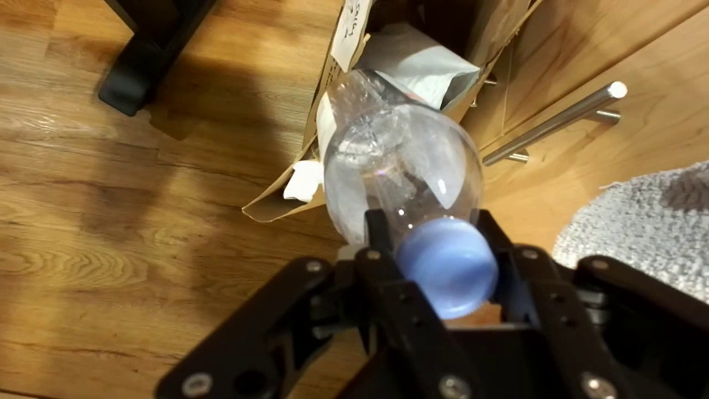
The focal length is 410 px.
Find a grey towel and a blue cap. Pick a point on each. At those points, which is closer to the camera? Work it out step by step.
Grey towel: at (642, 233), depth ≈ 16.4 cm
Blue cap: at (448, 266), depth ≈ 13.4 cm
Comparison: 13.4 < 16.4
Closer to the camera: blue cap
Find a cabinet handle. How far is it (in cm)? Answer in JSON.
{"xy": [559, 122], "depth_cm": 29.8}
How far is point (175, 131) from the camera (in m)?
0.85
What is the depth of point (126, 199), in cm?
83.2
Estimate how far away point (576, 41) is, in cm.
35.0
